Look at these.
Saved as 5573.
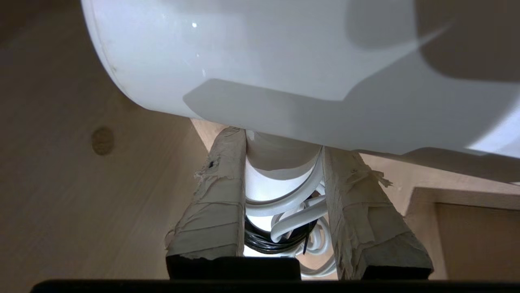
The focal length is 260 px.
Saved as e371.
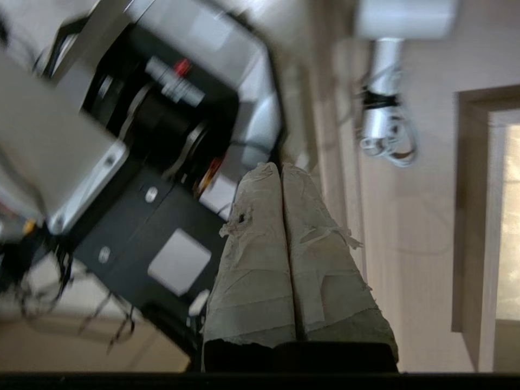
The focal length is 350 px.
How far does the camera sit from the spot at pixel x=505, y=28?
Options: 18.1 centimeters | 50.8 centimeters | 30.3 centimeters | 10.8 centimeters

50.8 centimeters

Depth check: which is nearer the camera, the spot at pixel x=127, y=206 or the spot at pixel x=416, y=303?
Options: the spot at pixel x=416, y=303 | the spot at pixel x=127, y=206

the spot at pixel x=127, y=206

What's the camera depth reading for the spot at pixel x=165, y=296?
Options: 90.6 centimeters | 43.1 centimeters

43.1 centimeters

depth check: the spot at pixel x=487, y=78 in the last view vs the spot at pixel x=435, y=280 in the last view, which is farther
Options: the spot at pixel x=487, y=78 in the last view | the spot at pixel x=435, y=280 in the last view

the spot at pixel x=435, y=280 in the last view

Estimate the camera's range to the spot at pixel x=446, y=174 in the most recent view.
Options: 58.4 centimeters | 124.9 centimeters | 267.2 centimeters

58.4 centimeters

